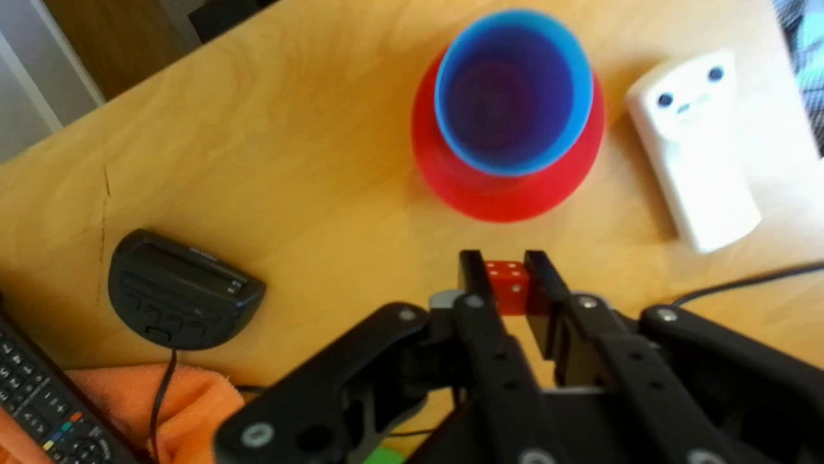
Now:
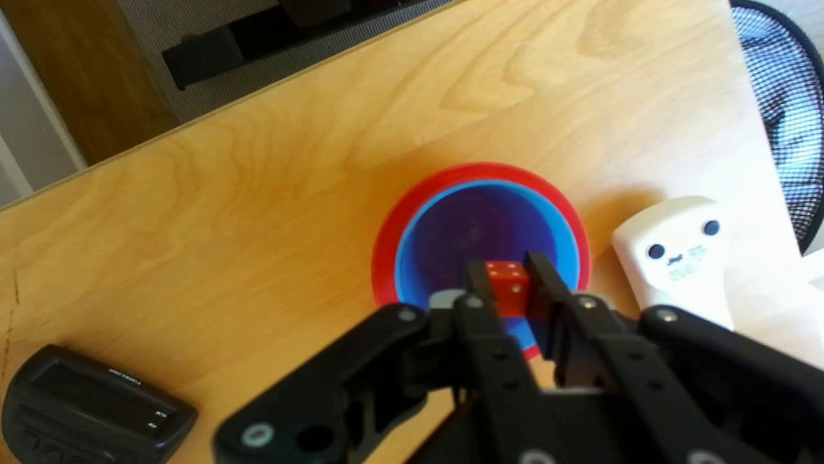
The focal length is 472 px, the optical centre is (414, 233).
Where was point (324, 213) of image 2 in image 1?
[365, 96]
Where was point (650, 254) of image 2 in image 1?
[660, 103]
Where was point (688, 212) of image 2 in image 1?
[694, 61]
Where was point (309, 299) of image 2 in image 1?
[356, 177]
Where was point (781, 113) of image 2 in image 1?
[800, 16]
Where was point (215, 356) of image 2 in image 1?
[278, 233]
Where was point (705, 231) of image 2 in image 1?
[710, 76]
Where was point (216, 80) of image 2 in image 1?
hidden
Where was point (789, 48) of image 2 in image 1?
out of view
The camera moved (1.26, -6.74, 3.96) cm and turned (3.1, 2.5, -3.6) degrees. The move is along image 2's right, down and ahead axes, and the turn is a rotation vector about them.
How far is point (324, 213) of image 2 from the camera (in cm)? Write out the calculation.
Same point in image 1: (365, 96)
Lens distortion: small
Without the rotation = (365, 96) rotated by (-3.1, -2.5, 3.6) degrees = (353, 119)
Disparity in y = 119 - 213 = -94 px
Pixels from centre = 119 - 233 = -114 px
Depth = (focal length * move down - pixels from centre * move ahead) / disparity = (472 * (-6.74) - (-114) * 3.96) / (-94) = (-3181.28 - (-451.44)) / (-94) = -2729.84 / (-94) = 29.0 cm
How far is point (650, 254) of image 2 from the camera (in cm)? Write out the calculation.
Same point in image 1: (660, 103)
Lens distortion: small
Without the rotation = (660, 103) rotated by (-3.1, -2.5, 3.6) degrees = (638, 147)
Disparity in y = 147 - 254 = -107 px
Pixels from centre = 147 - 233 = -86 px
Depth = (focal length * move down - pixels from centre * move ahead) / disparity = (472 * (-6.74) - (-86) * 3.96) / (-107) = (-3181.28 - (-340.56)) / (-107) = -2840.72 / (-107) = 26.5 cm
